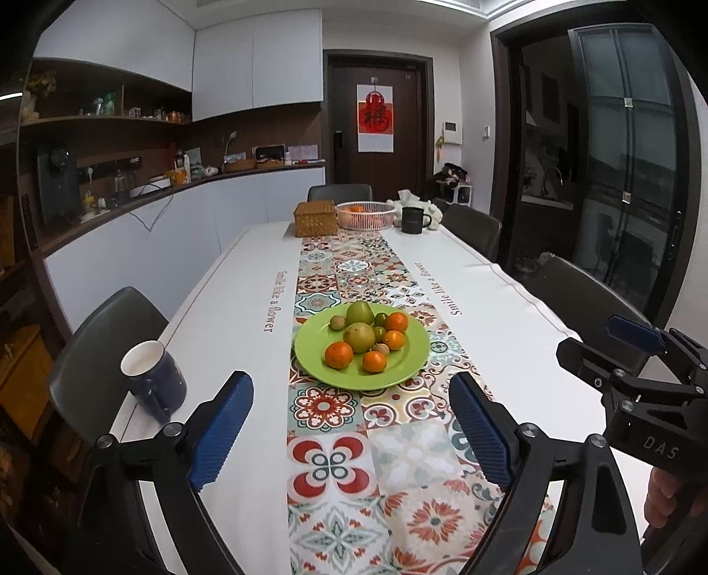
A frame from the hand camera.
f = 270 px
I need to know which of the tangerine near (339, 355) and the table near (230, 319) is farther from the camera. table
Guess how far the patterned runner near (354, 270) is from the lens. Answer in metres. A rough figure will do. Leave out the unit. 0.72
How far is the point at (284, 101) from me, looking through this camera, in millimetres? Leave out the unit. 1518
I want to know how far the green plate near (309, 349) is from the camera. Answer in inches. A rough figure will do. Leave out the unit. 17
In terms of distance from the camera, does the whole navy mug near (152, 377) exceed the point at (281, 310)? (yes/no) No
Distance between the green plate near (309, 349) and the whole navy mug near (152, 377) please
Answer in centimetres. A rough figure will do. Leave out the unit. 25
